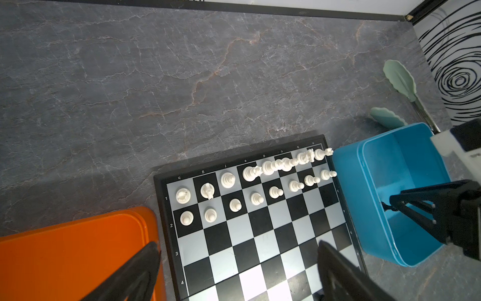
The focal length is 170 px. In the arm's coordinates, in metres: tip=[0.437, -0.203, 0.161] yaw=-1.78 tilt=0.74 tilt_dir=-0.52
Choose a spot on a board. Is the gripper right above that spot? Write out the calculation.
Board: at (248, 256)
Spot straight below the gripper: (211, 220)
Error right in the picture: about 0.053 m
Error up in the picture: about -0.046 m
Picture right, in the arm's axes = (cos(yaw), sin(yaw)) = (cos(-1.78), sin(-1.78)) = (-0.208, -0.978)
Picture up, in the arm's axes = (-sin(yaw), cos(yaw)) = (0.978, -0.208)
Move = error right * picture right + error up * picture up = 0.053 * (-0.208, -0.978) + (-0.046) * (0.978, -0.208) = (-0.056, -0.042) m
Goal = tip + move = (0.437, -0.203) + (-0.056, -0.042) = (0.381, -0.245) m
Length of the move = sqrt((-0.056)^2 + (-0.042)^2) = 0.070 m
Lined up (within 0.02 m)? 0.070 >= 0.02, so no
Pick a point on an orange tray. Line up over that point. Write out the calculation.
Orange tray: at (57, 260)
Spot straight below the gripper: (211, 220)
Error right in the picture: about -0.162 m
Error up in the picture: about -0.035 m
Picture right, in the arm's axes = (cos(yaw), sin(yaw)) = (cos(-1.78), sin(-1.78)) = (-0.208, -0.978)
Picture up, in the arm's axes = (-sin(yaw), cos(yaw)) = (0.978, -0.208)
Move = error right * picture right + error up * picture up = -0.162 * (-0.208, -0.978) + (-0.035) * (0.978, -0.208) = (-0.001, 0.166) m
Goal = tip + move = (0.437, -0.203) + (-0.001, 0.166) = (0.436, -0.037) m
Length of the move = sqrt((-0.001)^2 + 0.166^2) = 0.166 m
Lined up before moving (within 0.02 m)? 0.166 >= 0.02, so no
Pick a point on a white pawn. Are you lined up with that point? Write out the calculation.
White pawn: at (311, 180)
Spot straight below the gripper: (211, 220)
Error right in the picture: about 0.151 m
Error up in the picture: about 0.048 m
Picture right, in the arm's axes = (cos(yaw), sin(yaw)) = (cos(-1.78), sin(-1.78)) = (-0.208, -0.978)
Picture up, in the arm's axes = (-sin(yaw), cos(yaw)) = (0.978, -0.208)
Move = error right * picture right + error up * picture up = 0.151 * (-0.208, -0.978) + 0.048 * (0.978, -0.208) = (0.016, -0.158) m
Goal = tip + move = (0.437, -0.203) + (0.016, -0.158) = (0.453, -0.361) m
Length of the move = sqrt(0.016^2 + (-0.158)^2) = 0.159 m
Lined up (within 0.02 m)? 0.159 >= 0.02, so no
